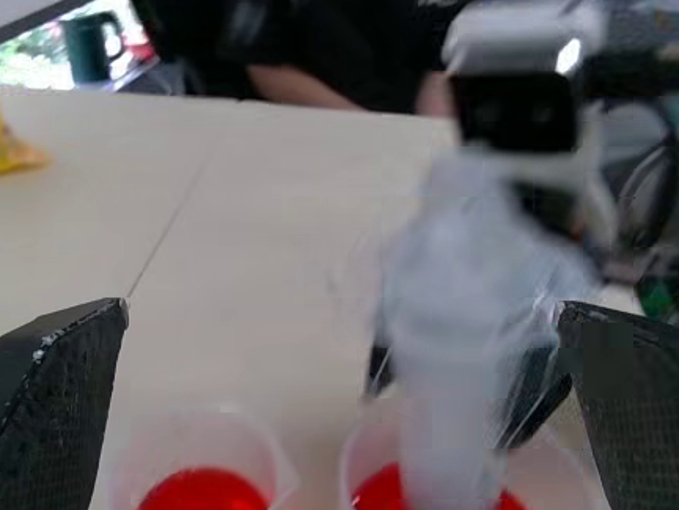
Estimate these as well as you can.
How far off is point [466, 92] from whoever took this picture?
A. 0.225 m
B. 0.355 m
A
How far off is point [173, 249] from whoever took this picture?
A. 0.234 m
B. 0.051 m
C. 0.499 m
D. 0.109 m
C
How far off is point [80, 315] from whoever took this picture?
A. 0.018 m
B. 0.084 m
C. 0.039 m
B
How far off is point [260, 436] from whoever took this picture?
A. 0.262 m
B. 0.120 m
A
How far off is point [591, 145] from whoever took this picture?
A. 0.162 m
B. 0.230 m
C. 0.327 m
B
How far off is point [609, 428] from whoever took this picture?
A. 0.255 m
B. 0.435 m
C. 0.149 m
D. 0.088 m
D
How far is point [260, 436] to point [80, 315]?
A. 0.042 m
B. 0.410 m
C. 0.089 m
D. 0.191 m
D
